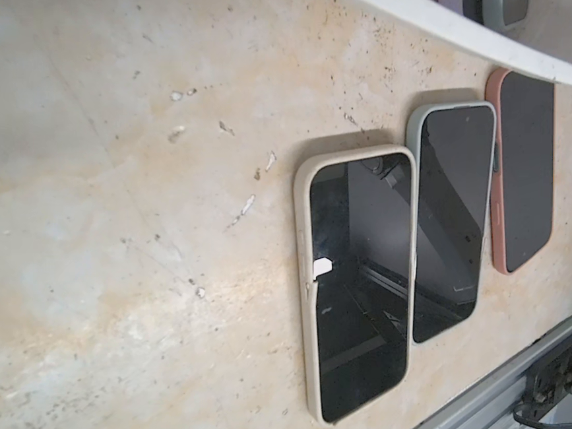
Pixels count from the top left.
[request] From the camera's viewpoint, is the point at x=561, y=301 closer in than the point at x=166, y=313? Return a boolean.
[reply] false
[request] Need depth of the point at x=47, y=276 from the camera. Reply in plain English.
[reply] The camera is 17.5 cm from the point at x=47, y=276.
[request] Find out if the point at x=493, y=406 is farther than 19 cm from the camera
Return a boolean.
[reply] true
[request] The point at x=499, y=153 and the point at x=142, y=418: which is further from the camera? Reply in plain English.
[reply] The point at x=499, y=153 lies farther out.
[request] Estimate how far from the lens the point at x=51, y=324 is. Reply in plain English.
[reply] I'd say 18.0 cm.
